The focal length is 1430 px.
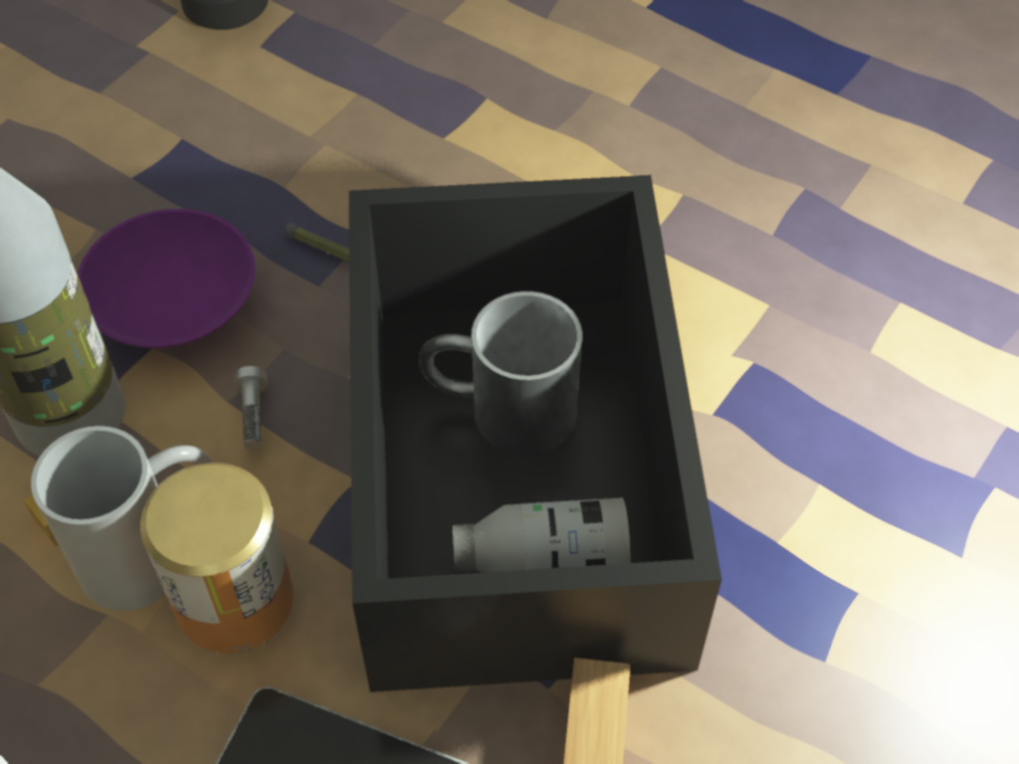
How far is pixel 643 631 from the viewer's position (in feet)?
2.688

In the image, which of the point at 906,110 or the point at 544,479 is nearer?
the point at 544,479

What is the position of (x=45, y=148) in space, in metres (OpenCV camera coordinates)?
(-0.366, -0.184, 1.125)

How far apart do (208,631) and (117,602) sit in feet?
0.243

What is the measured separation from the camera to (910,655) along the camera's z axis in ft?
2.878

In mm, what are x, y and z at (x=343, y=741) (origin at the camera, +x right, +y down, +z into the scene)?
(-97, 211, 836)

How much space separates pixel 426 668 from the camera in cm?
84.0

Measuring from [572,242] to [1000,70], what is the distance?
445 mm

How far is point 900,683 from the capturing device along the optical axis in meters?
0.866

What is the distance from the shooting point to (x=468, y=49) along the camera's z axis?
119.1 centimetres

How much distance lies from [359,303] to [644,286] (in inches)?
7.15

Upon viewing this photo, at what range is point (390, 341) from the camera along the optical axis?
3.319ft

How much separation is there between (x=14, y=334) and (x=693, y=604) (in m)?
0.427

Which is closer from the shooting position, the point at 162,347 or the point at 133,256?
the point at 162,347

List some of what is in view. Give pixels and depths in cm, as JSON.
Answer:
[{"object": "bottle", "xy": [544, 537], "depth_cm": 86.5}, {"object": "bowl", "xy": [167, 278], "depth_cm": 104.4}]

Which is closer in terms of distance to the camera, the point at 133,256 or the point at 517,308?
the point at 517,308

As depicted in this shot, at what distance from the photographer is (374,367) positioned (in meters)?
0.877

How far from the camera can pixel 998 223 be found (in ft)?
3.544
